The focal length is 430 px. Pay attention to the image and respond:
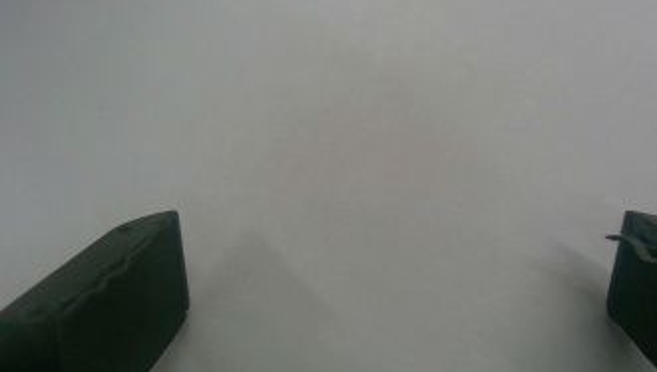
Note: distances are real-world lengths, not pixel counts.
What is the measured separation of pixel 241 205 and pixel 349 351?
44mm

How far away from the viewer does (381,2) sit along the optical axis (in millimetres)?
143

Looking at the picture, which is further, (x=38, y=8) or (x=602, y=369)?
(x=38, y=8)

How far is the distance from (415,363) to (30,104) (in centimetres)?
12.6

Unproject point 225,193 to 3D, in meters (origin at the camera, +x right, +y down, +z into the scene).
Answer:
(-0.026, 0.002, 0.112)

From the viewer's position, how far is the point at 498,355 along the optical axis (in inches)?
3.52

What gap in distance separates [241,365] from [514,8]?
13.3 centimetres

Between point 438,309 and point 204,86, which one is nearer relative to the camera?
point 438,309

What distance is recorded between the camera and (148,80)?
0.433ft

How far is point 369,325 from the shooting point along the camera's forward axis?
94 mm

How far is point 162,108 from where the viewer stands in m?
0.13

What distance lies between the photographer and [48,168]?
119mm

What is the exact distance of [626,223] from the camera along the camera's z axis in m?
0.08

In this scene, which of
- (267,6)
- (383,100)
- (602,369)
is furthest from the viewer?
(267,6)

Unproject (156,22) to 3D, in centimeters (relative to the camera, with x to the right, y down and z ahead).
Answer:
(-5.5, -5.2, 14.3)

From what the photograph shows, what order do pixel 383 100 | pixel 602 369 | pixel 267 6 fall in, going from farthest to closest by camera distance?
pixel 267 6 → pixel 383 100 → pixel 602 369

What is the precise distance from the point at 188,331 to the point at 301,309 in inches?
0.99

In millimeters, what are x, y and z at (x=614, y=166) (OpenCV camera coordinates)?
(76, -5, 109)

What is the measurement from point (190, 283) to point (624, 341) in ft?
0.32

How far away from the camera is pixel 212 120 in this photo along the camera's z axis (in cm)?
12.3

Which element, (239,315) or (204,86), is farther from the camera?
(204,86)

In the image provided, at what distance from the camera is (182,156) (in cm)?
11.8

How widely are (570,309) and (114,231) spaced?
0.10 m
